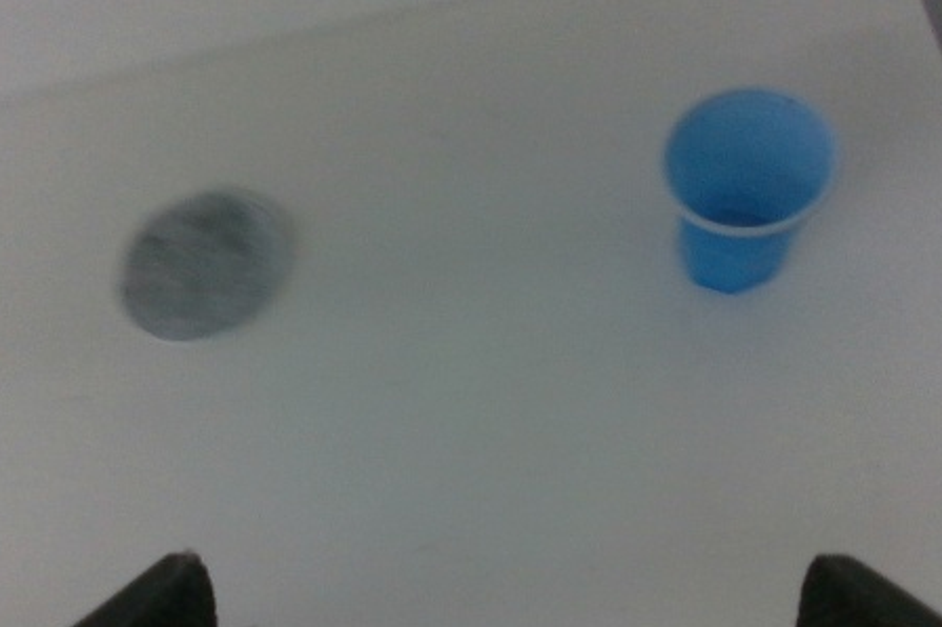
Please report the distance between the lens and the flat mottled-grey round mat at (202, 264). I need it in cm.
52.4 centimeters

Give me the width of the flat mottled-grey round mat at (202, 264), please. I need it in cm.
10.1 centimeters

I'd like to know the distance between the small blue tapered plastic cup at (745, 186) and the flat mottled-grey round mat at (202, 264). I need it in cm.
28.5 centimeters

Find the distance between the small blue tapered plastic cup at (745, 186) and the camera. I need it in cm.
43.9 centimeters

